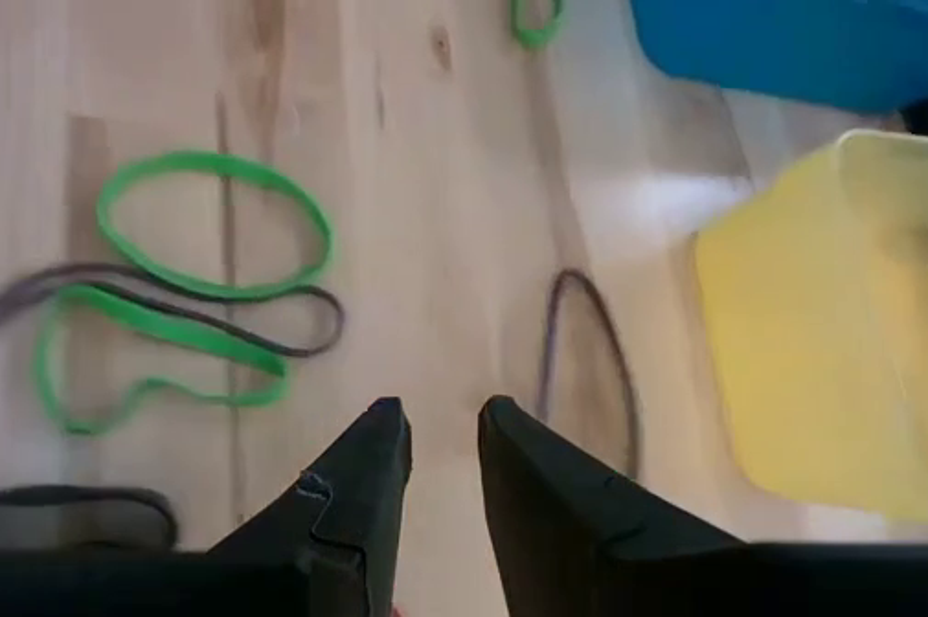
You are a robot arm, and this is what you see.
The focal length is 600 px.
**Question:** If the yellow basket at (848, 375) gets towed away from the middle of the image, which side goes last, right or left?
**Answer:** Left.

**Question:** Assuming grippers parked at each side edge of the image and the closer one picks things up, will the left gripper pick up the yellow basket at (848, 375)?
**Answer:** No.

